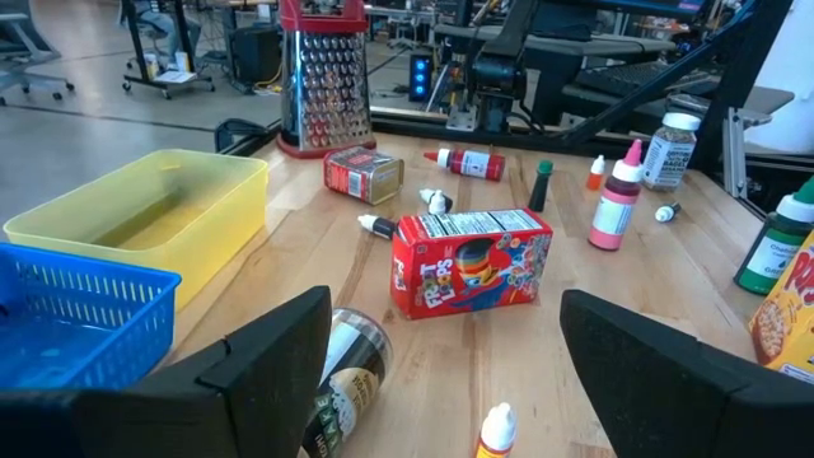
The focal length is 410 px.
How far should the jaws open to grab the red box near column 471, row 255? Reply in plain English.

The red box near column 471, row 255 is roughly 7.4 cm across.

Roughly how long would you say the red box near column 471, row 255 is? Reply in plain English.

The maximum extent of the red box near column 471, row 255 is roughly 11.6 cm.

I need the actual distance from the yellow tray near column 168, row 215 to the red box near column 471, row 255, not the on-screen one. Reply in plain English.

Taking depth into account, the yellow tray near column 168, row 215 and the red box near column 471, row 255 are 29.3 cm apart.

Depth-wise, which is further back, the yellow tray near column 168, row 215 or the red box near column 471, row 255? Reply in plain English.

Comparing how far the yellow tray near column 168, row 215 and the red box near column 471, row 255 are from the camera, the farther is the yellow tray.

